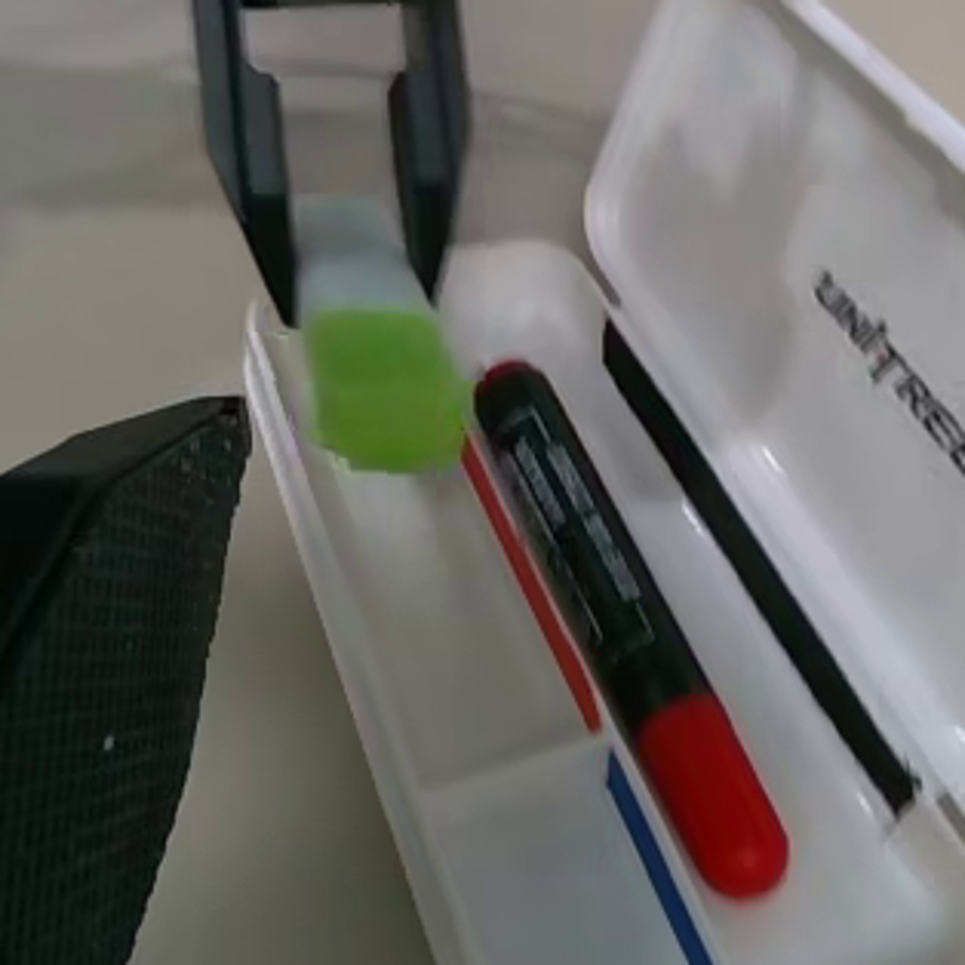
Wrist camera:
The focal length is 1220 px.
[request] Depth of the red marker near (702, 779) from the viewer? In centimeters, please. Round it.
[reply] 21 cm.
